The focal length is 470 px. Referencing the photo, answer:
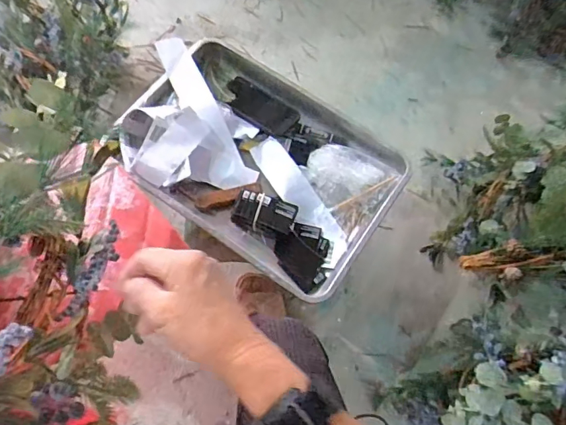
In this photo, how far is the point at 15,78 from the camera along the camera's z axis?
3.328ft

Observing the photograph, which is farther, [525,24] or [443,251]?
[525,24]

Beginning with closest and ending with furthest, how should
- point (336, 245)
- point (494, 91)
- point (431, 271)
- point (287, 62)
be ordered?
point (336, 245) < point (431, 271) < point (287, 62) < point (494, 91)

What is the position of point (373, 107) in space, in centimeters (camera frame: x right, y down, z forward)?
(23.9, -27.7, 126.1)

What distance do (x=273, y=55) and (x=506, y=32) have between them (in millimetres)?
650

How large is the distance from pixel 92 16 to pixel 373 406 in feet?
3.592

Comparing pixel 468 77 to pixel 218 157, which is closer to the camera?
pixel 218 157

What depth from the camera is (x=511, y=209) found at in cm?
102.9

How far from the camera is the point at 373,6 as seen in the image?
1412 millimetres

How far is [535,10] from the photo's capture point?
1.324 metres

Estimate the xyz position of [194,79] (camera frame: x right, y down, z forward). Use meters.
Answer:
(-0.174, -0.259, 0.916)

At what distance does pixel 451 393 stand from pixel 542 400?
0.354 m

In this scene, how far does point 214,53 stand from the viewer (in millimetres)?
971

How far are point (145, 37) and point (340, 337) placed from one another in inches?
36.96

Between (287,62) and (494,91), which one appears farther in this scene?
(494,91)

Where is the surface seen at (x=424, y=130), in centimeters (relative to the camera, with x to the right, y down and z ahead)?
(35.9, -20.9, 122.0)

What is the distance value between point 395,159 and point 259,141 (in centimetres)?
26.7

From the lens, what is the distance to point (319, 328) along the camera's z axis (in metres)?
1.034

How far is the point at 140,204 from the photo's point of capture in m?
0.578

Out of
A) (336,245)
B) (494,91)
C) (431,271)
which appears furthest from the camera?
(494,91)

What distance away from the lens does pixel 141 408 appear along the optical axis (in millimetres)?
920

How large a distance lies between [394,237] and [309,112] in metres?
0.373

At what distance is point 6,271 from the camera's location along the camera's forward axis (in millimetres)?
400
